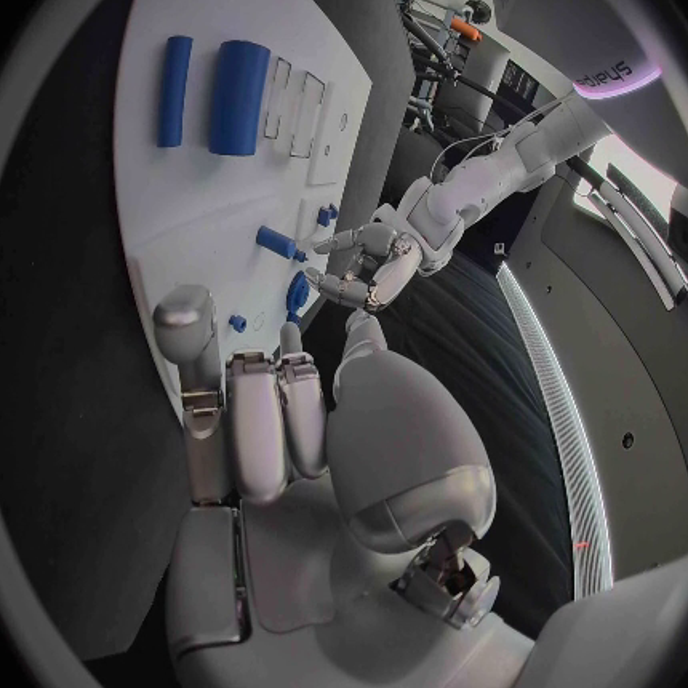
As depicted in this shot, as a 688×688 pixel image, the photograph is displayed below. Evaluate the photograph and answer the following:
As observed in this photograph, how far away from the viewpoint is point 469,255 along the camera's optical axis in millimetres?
3108

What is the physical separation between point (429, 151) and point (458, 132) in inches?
57.61

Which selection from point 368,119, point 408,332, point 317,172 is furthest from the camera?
point 408,332

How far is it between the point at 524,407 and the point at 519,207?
2.784 meters

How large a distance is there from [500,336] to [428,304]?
0.892 m

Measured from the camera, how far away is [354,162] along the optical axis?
1.244 ft

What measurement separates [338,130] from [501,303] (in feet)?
9.550

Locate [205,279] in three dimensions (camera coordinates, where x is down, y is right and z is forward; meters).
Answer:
(-0.039, -0.103, 0.139)

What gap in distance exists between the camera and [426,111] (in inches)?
42.03

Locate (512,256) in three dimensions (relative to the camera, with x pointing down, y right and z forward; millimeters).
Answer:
(-1100, 2631, 2650)

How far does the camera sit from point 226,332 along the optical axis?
0.615 ft

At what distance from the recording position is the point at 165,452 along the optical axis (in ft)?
0.542

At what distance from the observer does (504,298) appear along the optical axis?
2517 millimetres

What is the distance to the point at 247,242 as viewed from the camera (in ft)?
0.563

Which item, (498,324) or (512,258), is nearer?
(498,324)

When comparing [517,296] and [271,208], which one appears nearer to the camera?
[271,208]

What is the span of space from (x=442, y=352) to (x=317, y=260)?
3.358 feet

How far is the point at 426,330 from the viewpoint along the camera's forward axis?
1.242 meters

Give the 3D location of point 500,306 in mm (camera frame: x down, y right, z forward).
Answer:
(-367, 1877, 2184)

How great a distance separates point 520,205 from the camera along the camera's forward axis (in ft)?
7.845

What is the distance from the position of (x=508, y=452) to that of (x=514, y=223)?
314.2cm

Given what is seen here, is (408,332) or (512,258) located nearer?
(408,332)

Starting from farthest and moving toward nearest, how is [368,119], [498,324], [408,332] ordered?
[498,324], [408,332], [368,119]
